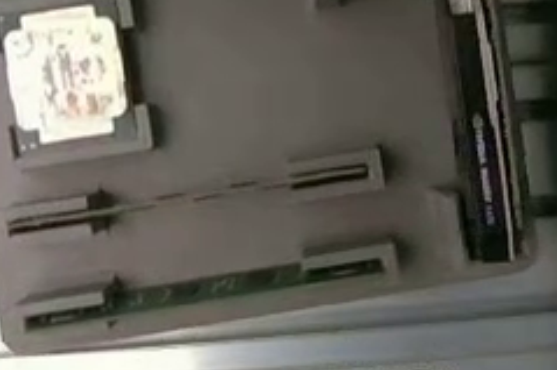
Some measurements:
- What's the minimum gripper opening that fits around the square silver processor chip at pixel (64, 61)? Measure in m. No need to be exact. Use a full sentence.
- Measured across, the square silver processor chip at pixel (64, 61) comes to 0.04 m.
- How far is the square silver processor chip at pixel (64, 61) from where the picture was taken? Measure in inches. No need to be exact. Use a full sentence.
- The camera sees the square silver processor chip at pixel (64, 61) at a depth of 14 in.
